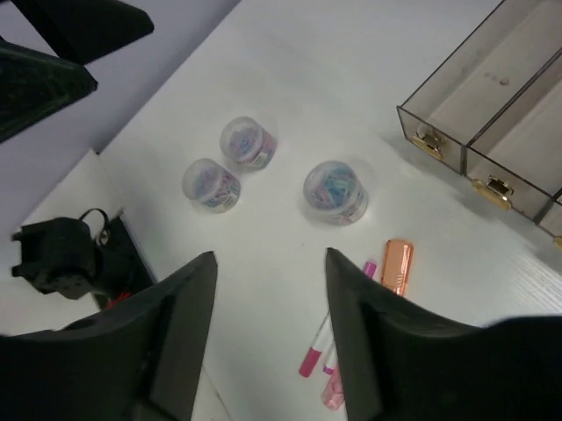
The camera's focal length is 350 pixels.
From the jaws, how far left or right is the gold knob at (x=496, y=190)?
Right: 19.7 centimeters.
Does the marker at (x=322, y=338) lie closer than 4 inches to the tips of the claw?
No.
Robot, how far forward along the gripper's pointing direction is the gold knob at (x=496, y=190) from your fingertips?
13.1 centimeters.
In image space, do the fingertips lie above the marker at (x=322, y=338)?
Yes.
